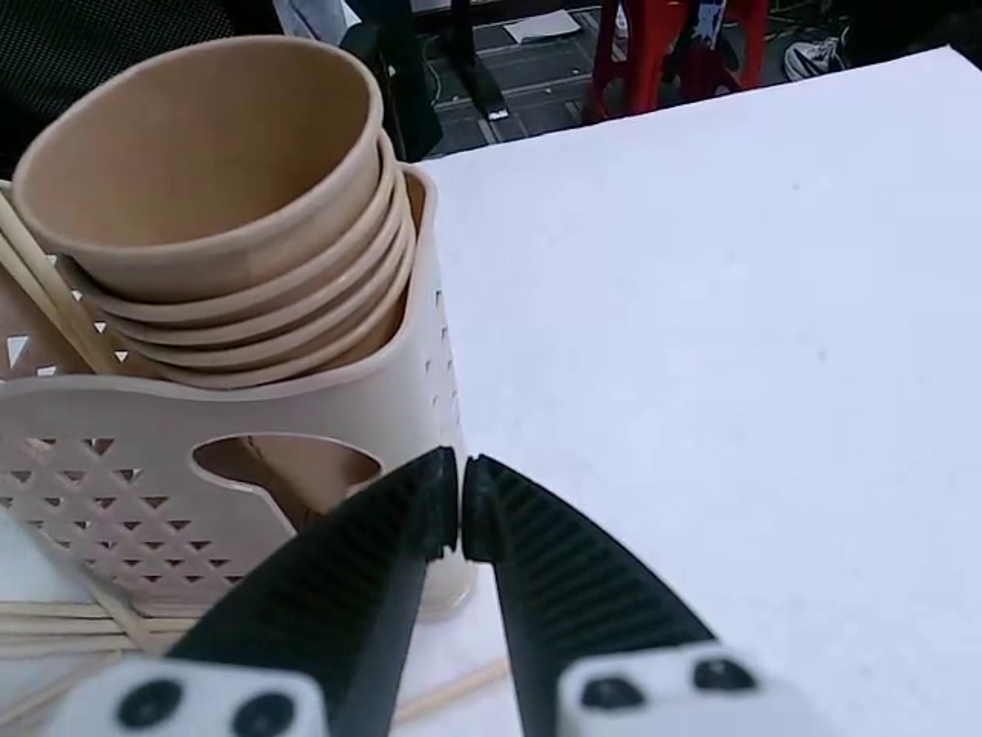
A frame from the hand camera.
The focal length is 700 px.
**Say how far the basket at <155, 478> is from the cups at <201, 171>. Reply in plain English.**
The estimated distance from the cups at <201, 171> to the basket at <155, 478> is 3.3in.

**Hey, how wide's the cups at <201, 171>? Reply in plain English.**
Edge to edge, the cups at <201, 171> span 2.7in.

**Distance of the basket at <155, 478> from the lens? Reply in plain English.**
The distance between the camera and the basket at <155, 478> comes out to 7.5in.

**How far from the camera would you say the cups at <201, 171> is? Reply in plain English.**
The estimated depth of the cups at <201, 171> from the camera is 6.8in.

